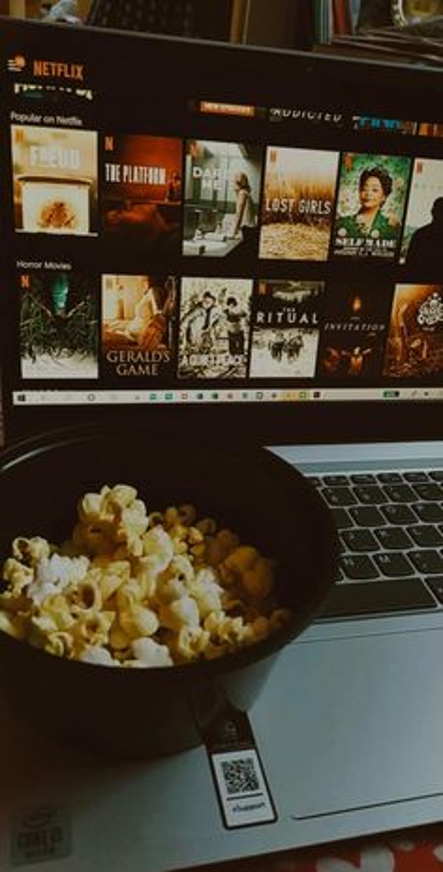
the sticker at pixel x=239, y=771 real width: 1.9 centimeters
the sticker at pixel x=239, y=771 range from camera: 42.2 centimeters
